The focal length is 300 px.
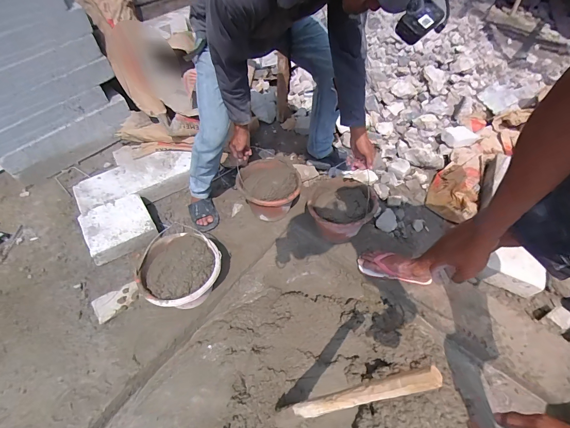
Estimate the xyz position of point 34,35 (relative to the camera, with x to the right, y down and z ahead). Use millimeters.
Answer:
(-918, -655, 1117)

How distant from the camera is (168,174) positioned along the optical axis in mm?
1330

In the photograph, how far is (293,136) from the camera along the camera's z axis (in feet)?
5.213

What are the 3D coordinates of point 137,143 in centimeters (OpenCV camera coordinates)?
(-72.7, -34.8, 150.3)

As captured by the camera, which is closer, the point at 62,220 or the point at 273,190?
the point at 273,190

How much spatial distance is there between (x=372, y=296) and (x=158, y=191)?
99.2 cm

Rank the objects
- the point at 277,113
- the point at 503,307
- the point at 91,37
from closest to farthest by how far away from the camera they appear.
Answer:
the point at 503,307
the point at 91,37
the point at 277,113

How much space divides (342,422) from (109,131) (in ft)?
5.109

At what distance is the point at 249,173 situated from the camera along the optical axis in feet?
3.858

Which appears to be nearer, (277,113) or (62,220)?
(62,220)

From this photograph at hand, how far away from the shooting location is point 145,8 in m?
1.867

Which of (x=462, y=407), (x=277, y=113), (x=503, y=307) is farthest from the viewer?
(x=277, y=113)

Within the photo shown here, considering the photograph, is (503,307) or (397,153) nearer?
(503,307)

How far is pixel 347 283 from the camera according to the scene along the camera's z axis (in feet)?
3.803

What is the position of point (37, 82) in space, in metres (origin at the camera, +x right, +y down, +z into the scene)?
(-0.985, -0.523, 1.213)

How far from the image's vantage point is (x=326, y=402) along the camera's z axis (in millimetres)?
694

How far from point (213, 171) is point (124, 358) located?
2.184ft

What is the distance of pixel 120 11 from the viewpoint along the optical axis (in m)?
1.252

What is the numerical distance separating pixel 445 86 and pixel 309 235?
120.5 cm

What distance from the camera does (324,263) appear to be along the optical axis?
1.195 m

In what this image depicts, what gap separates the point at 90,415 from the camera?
2.696 feet

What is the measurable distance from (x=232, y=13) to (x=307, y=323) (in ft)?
2.950

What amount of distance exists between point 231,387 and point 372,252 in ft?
2.102
